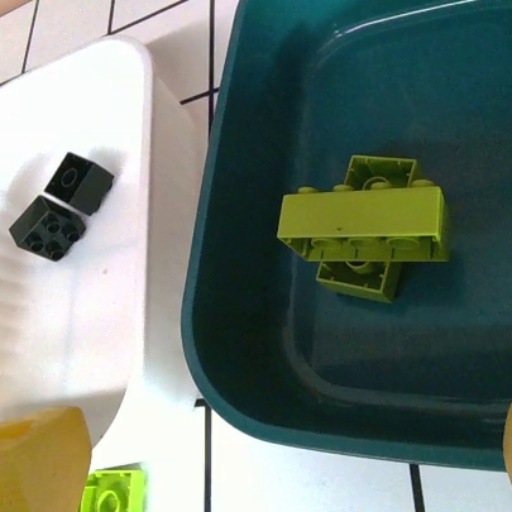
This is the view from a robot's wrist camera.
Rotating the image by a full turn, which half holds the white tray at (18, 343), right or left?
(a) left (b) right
a
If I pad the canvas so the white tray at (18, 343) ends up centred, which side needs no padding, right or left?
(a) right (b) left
a
